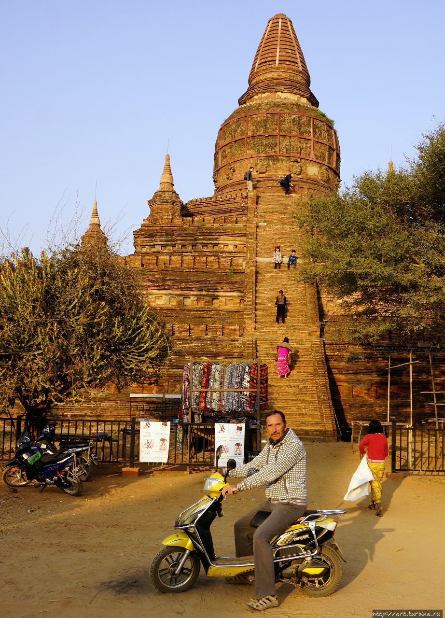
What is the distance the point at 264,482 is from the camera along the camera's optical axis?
554 centimetres

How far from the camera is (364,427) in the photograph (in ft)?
55.5

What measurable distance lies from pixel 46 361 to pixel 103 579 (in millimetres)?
5661

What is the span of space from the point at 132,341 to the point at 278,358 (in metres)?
7.05

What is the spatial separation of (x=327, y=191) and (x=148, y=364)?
25.1 metres

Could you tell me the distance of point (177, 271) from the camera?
2520 cm

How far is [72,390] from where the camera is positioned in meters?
11.3

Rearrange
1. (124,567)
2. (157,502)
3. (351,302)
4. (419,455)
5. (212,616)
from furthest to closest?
(351,302), (419,455), (157,502), (124,567), (212,616)

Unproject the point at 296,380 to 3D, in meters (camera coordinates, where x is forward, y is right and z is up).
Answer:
(18.23, 2.25, -2.18)

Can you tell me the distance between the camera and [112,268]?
1233cm

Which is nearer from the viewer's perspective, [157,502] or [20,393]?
[157,502]

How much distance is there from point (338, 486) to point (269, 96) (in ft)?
111

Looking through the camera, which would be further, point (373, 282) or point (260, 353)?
point (260, 353)

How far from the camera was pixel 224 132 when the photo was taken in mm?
39094

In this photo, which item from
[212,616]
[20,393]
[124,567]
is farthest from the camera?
[20,393]

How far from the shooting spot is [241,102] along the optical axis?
41.0m

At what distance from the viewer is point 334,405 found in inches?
757

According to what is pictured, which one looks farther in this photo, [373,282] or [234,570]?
[373,282]

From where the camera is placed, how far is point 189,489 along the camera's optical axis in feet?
34.5

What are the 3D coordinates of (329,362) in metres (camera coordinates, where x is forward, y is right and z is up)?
(19.78, 3.55, -1.79)

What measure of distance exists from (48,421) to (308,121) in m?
30.4

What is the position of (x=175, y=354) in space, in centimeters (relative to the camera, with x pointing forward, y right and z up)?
(1964, -154, -150)

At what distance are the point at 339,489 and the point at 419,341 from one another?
1121 cm
